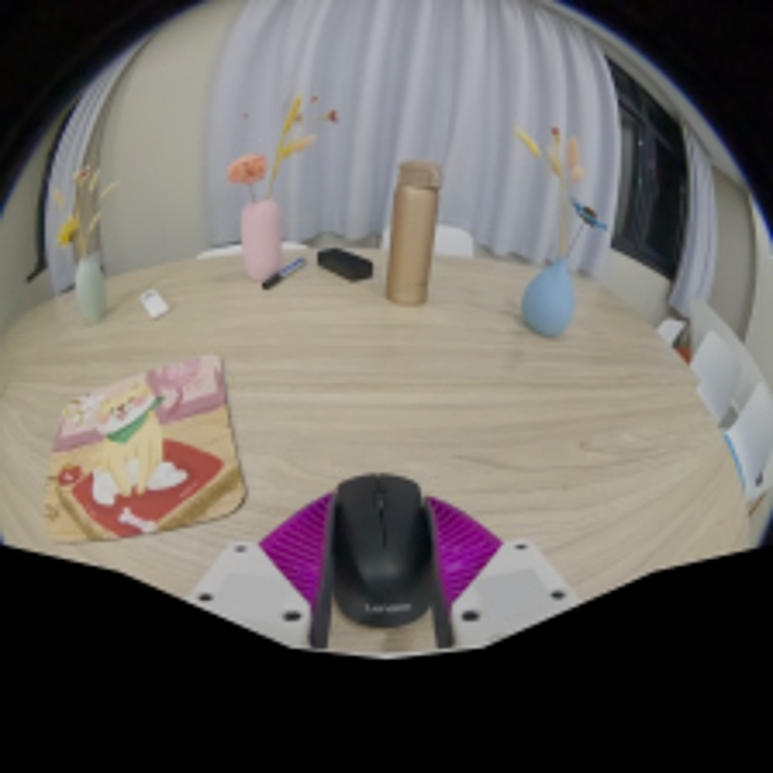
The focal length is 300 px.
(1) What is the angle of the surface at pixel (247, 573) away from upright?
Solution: About 54 deg.
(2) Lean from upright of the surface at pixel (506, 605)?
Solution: About 53 deg.
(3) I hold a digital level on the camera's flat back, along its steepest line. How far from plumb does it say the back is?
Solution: About 40 deg.
